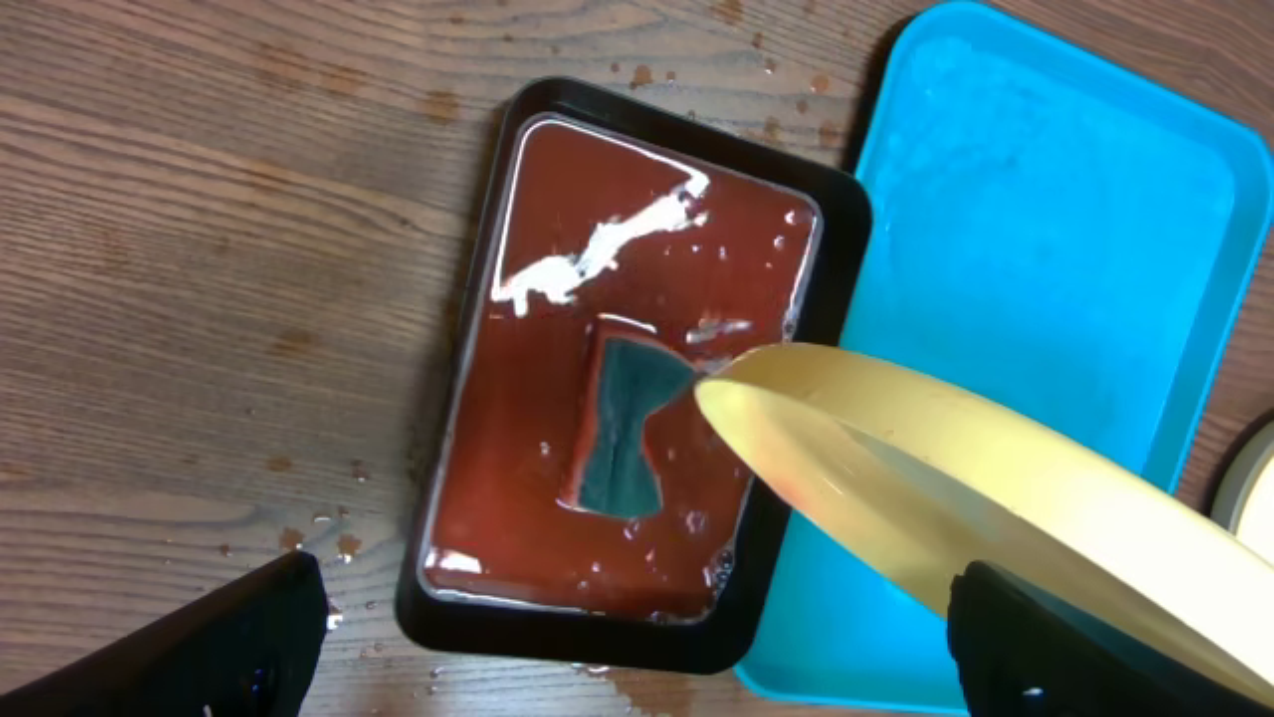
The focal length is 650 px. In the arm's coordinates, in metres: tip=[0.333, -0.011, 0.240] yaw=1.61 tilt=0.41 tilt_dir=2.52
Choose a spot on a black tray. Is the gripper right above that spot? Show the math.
Black tray: at (697, 648)
Where the gripper would land: (514, 361)
Offset right in the image: about 0.099 m
Offset up in the image: about -0.166 m
Image right, in the arm's axes = (cos(yaw), sin(yaw)) = (cos(1.61), sin(1.61)) = (-0.039, 0.999)
Image up, in the arm's axes = (-sin(yaw), cos(yaw)) = (-0.999, -0.039)
Move = offset right * image right + offset up * image up = 0.099 * (-0.039, 0.999) + (-0.166) * (-0.999, -0.039) = (0.162, 0.105) m
Target = tip + move = (0.333, -0.011) + (0.162, 0.105) = (0.495, 0.094) m
Length of the move = sqrt(0.162^2 + 0.105^2) = 0.193 m
Lined up (within 0.02 m)? 0.193 >= 0.02, so no
